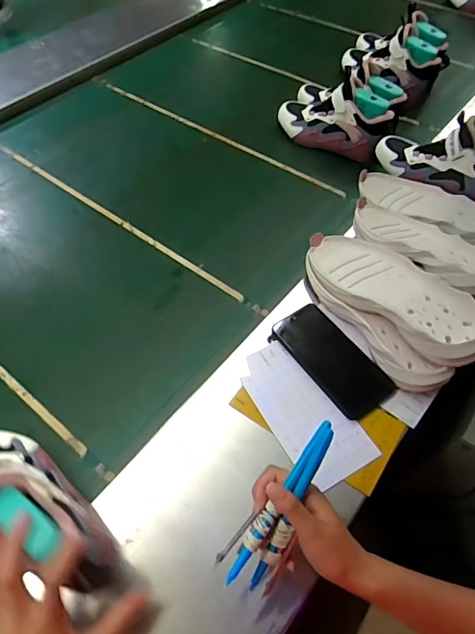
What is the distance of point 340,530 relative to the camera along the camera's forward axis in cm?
39.2

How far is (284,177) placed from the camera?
83.7 centimetres

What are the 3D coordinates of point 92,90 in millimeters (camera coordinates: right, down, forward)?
(-332, -519, 1000)

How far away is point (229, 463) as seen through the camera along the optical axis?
51.4 centimetres

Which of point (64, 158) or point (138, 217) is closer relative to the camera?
point (138, 217)

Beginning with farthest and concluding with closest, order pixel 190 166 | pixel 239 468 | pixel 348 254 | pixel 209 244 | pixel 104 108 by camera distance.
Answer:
1. pixel 104 108
2. pixel 190 166
3. pixel 209 244
4. pixel 348 254
5. pixel 239 468

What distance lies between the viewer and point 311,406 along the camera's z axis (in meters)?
0.541

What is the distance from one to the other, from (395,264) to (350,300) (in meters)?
0.080

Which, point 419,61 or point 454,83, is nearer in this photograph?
point 419,61

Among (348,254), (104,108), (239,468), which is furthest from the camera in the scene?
(104,108)

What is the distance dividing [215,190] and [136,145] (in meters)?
0.208

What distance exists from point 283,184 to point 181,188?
0.194 metres

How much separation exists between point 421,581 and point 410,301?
1.018ft

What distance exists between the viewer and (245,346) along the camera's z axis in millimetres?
602

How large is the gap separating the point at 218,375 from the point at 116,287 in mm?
237

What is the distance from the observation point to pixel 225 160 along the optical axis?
0.876 metres

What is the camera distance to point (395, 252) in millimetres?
608

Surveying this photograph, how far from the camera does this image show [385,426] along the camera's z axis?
515mm

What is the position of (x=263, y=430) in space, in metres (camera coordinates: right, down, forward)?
(0.031, 0.137, 0.526)

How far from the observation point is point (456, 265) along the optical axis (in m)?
0.556

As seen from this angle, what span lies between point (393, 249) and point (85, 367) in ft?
1.552

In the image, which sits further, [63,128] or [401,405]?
[63,128]

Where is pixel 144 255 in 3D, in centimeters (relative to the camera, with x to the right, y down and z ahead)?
(-15.3, -10.2, 72.0)
